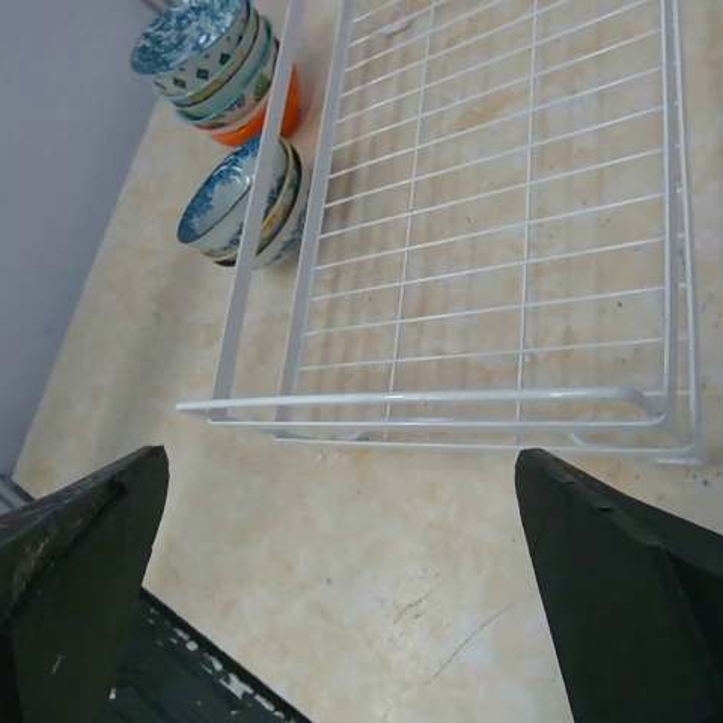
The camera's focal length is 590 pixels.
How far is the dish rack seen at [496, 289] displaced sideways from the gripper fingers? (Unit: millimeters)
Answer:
right 98 millimeters
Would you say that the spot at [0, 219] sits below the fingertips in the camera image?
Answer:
no
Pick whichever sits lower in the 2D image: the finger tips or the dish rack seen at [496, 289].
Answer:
the finger tips
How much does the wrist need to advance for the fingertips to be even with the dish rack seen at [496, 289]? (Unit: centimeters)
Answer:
21.3 centimeters
